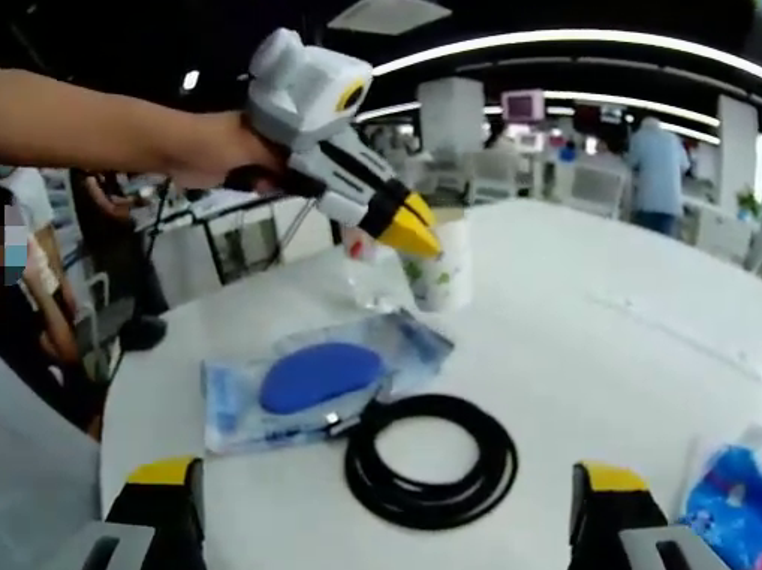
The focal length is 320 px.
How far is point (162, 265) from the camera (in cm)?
143.5
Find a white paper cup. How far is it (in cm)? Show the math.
Pixel: (439, 282)
Edge pixels: (402, 264), (470, 256)
Size in the image = √((470 − 402)² + (264 − 256)²) = 68 px
Actual size ≈ 5.9 cm
Distance from the camera = focal length × actual size / size in the image = 320 × 5.9 / 68 = 27.8 cm
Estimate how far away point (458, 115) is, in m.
4.29
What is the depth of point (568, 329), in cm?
30.2
